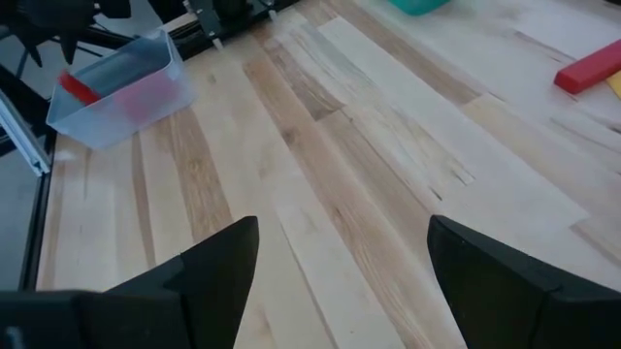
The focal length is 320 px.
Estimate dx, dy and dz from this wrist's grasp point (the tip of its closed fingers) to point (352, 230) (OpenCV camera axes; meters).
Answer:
(0.025, 0.030, 0.178)

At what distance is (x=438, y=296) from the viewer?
0.238 m

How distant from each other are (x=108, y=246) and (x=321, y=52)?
1.213ft

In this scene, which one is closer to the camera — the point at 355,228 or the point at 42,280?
the point at 355,228

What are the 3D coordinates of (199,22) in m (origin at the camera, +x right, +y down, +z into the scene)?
(-0.208, -0.279, 0.566)

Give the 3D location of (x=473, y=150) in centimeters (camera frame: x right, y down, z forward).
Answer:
(15.3, -2.5, 30.0)

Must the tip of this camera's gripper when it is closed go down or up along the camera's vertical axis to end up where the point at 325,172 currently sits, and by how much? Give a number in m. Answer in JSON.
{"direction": "up", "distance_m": 0.023}

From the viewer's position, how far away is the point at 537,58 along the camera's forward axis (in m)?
0.343

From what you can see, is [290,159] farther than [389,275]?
Yes

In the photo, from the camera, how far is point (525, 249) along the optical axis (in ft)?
0.788

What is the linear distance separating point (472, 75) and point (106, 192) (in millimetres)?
473

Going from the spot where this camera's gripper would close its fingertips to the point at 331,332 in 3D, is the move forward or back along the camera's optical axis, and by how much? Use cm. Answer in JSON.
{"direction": "forward", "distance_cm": 13.5}

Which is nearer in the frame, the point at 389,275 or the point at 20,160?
the point at 389,275

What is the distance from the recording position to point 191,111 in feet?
1.505

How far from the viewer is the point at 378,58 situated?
0.414 metres

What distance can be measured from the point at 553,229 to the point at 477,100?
152 mm

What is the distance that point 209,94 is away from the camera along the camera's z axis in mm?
471

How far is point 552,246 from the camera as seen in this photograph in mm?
236

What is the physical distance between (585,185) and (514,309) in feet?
0.855

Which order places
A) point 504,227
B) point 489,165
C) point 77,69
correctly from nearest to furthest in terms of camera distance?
point 504,227 → point 489,165 → point 77,69

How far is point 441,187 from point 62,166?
1.728 feet

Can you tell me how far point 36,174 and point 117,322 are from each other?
575mm

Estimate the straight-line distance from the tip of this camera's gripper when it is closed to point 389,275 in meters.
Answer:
0.168

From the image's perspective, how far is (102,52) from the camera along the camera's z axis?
0.532m

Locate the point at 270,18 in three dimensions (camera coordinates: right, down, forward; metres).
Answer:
(-0.077, -0.278, 0.552)

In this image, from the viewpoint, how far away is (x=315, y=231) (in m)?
0.297

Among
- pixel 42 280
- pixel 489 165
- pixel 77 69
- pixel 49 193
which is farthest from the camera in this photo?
pixel 77 69
